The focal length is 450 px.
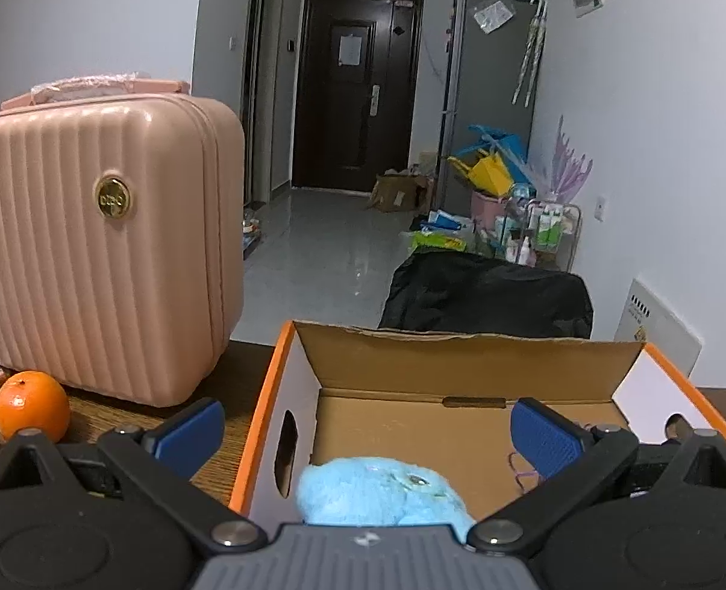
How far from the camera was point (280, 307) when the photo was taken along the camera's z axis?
2203mm

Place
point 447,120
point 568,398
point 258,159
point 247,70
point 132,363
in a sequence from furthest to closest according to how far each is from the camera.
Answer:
point 258,159 > point 247,70 > point 447,120 > point 568,398 > point 132,363

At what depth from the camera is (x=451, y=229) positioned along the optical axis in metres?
2.645

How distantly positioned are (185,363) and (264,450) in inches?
4.48

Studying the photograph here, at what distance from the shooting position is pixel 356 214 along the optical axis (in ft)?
12.537

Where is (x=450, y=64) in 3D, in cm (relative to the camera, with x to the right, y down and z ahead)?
(52.7, -138.8, 243.3)

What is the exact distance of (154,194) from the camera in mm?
245

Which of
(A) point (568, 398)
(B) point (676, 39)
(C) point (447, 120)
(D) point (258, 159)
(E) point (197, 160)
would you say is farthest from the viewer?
(D) point (258, 159)

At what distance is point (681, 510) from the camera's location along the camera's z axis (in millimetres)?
54

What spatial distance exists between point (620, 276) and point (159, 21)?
2.578 meters

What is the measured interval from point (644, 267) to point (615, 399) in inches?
40.03

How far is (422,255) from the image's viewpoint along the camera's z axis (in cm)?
107.0

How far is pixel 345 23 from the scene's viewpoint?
12.683 feet

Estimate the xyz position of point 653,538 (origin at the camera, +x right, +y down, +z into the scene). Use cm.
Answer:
(4.3, 3.6, 4.9)

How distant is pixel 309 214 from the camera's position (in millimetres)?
3701

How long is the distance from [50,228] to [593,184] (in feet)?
5.911

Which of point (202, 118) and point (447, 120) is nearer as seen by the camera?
point (202, 118)

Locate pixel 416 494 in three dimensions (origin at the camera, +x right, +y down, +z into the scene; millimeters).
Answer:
(23, 86, 179)

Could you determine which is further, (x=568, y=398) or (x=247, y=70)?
(x=247, y=70)

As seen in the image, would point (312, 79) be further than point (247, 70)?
Yes

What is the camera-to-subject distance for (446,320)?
1.058 m

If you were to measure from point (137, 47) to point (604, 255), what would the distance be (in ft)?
8.519

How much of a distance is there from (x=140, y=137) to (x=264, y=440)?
0.186 m
